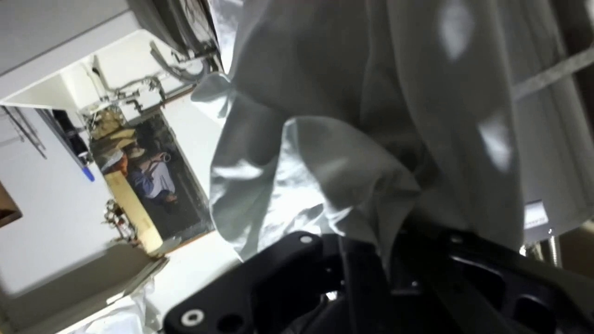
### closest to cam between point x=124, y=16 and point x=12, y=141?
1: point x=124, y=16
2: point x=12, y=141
1

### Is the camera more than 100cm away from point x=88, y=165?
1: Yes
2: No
1

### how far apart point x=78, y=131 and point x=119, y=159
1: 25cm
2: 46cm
1

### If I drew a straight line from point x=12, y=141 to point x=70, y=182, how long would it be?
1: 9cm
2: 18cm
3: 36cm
3

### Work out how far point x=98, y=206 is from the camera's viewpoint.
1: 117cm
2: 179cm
2

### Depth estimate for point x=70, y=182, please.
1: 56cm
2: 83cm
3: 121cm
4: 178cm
4

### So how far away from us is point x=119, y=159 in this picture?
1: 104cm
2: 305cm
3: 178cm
3

